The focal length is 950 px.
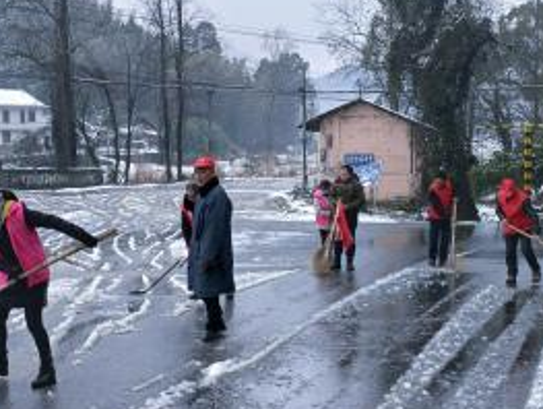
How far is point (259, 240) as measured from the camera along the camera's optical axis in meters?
20.2

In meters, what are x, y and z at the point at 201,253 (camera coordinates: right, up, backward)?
(-0.66, -0.45, -8.84)

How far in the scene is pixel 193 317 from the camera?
1013 centimetres

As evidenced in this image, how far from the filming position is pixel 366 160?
1211 inches

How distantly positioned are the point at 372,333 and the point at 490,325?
4.33 ft

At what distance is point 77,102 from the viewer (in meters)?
63.2

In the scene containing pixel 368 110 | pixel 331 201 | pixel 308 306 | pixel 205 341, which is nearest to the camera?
pixel 205 341

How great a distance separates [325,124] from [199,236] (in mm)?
23661

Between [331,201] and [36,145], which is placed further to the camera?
[36,145]

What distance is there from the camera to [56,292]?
489 inches

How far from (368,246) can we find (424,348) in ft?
33.2

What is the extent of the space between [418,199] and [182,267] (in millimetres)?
16653

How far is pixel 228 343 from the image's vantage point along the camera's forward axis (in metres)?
8.68

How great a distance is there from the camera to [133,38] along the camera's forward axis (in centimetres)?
7870

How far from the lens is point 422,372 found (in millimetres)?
7543

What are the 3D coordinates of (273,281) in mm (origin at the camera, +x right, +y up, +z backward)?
(17, -1073, -13211)

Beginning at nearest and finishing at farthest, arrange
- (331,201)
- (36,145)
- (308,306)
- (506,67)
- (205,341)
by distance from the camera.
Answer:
(205,341) < (308,306) < (331,201) < (506,67) < (36,145)

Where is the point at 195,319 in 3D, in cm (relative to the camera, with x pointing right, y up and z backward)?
(-81, -121, -1000)

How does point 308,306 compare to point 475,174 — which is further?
point 475,174

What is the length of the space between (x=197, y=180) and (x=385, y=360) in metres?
2.53

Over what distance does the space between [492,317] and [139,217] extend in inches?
707

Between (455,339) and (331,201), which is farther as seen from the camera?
(331,201)

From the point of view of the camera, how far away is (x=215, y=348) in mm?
8478
